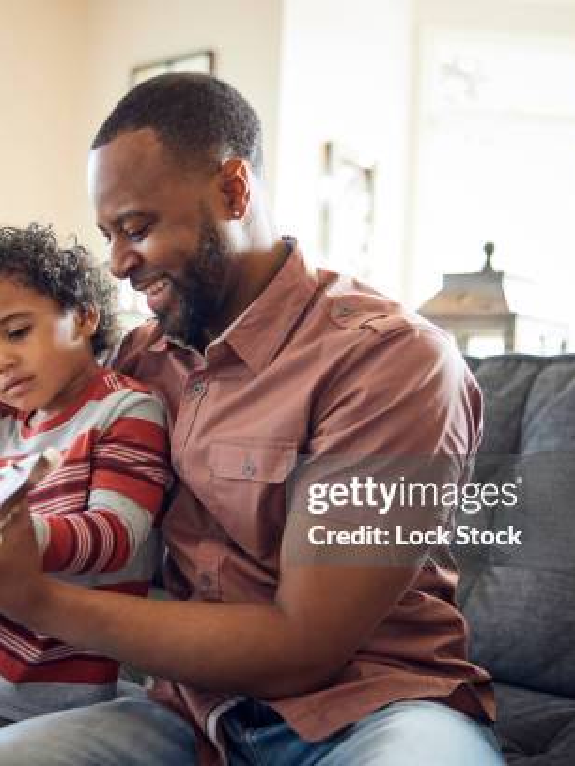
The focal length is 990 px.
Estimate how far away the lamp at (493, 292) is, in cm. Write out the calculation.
Edges: (418, 309), (567, 346)
True size: about 40.0 cm
Apparent size = sqrt((567 - 418)^2 + (346 - 309)^2) = 154 px
Depth = focal length * true size / apparent size = 990 * 40.0 / 154 = 257.1 cm
